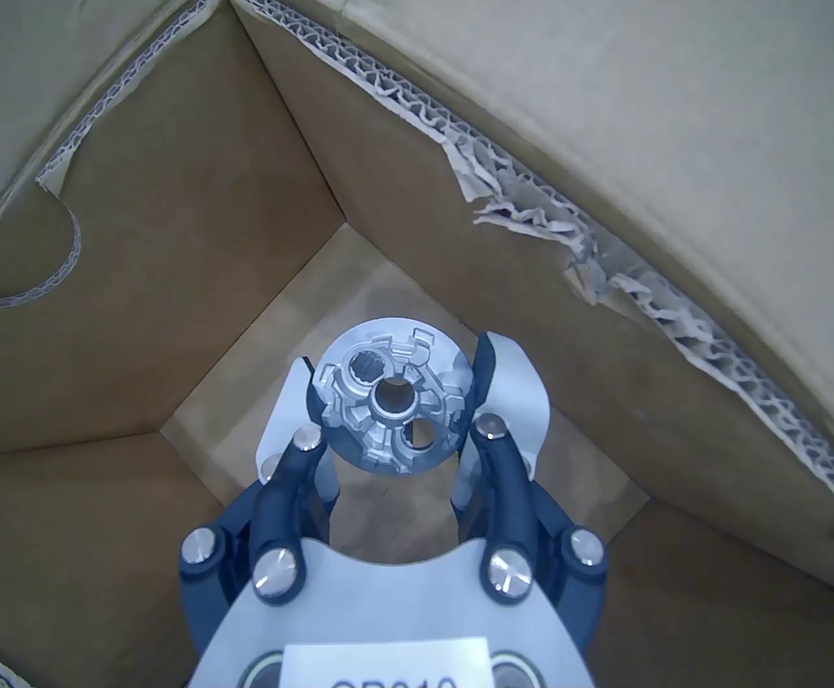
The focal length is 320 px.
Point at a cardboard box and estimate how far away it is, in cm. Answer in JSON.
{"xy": [184, 249], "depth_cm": 15.0}
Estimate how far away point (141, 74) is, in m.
0.092
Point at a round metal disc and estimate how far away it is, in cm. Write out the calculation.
Position in the image: (394, 417)
Endpoints: (376, 473), (402, 317)
Apparent size = √((402 - 376)² + (473 - 317)²) = 158 px
Real size ≈ 5.5 cm
Depth = focal length · real size / apparent size = 320 · 5.5 / 158 = 11.1 cm
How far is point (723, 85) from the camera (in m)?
0.065
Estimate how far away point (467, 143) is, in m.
0.077
